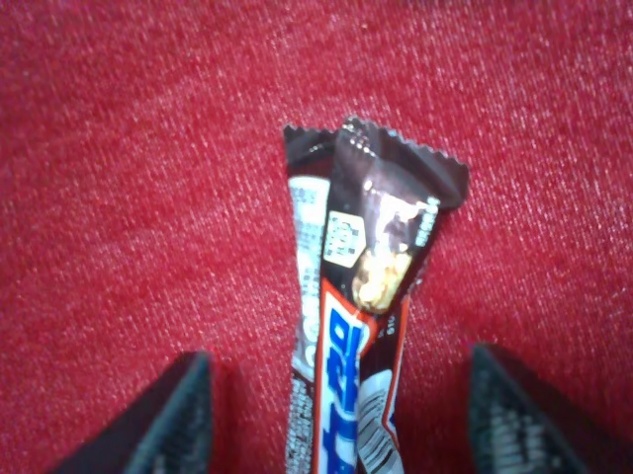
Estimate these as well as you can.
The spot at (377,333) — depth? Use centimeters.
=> That's 11.7 centimetres.
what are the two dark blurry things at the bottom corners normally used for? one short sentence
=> They look like gripper fingers, used for grasping and holding objects.
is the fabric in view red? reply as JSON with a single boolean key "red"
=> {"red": true}
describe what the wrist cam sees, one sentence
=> A narrow wrapped snack bar with a dark brown wrapper and blue lettering lies on red fabric, with two blurry dark gripper fingers at the bottom corners.
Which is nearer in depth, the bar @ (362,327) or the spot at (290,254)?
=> The bar @ (362,327) is in front.
